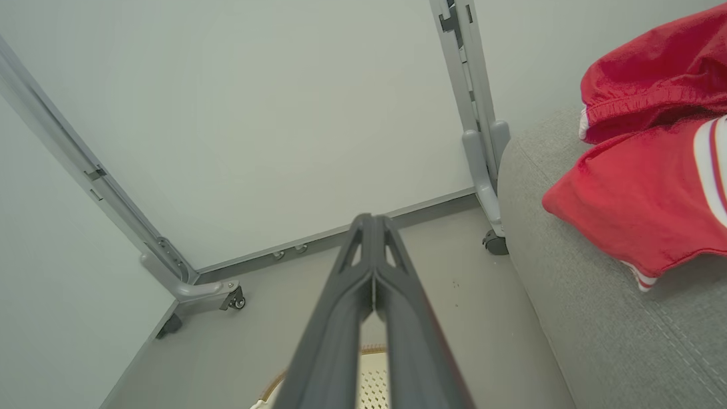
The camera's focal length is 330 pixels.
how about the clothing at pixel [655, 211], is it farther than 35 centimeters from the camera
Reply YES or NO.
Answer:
NO
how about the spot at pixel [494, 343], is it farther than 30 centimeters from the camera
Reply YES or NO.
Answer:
YES
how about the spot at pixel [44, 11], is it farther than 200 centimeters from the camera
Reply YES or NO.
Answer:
NO
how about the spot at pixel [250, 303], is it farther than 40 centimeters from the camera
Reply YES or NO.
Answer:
YES
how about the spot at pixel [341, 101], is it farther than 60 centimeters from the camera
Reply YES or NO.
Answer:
YES
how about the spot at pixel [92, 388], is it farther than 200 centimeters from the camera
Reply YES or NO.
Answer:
NO
